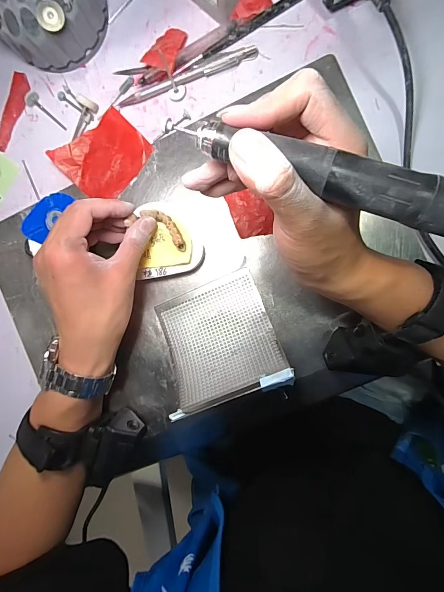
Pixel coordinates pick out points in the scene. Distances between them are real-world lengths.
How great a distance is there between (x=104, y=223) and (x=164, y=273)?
0.227ft

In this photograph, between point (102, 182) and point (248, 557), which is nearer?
point (102, 182)

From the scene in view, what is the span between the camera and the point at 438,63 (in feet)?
0.96

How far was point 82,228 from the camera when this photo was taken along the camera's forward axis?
25.0 centimetres

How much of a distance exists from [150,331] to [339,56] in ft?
1.03

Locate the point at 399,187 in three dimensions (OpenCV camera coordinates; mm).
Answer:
(85, -52, 159)

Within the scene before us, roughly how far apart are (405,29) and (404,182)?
0.24 m

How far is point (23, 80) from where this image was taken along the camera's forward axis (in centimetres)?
34.3

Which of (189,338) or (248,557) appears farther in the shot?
(248,557)

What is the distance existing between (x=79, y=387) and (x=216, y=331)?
0.13m

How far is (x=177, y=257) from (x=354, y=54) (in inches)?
9.69

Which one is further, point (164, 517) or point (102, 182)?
point (164, 517)

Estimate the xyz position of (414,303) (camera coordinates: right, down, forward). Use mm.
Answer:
(130, 5, 224)

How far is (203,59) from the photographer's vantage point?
0.32 metres

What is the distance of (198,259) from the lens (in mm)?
312

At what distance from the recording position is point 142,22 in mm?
327

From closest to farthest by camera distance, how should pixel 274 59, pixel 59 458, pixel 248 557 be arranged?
pixel 59 458 < pixel 274 59 < pixel 248 557

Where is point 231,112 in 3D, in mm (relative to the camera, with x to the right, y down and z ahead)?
(5, -94, 170)

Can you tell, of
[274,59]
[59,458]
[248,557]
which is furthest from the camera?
[248,557]

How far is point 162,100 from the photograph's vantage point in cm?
32.5

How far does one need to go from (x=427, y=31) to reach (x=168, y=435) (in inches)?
18.01

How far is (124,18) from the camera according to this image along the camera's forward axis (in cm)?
32.8

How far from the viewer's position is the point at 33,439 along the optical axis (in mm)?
274
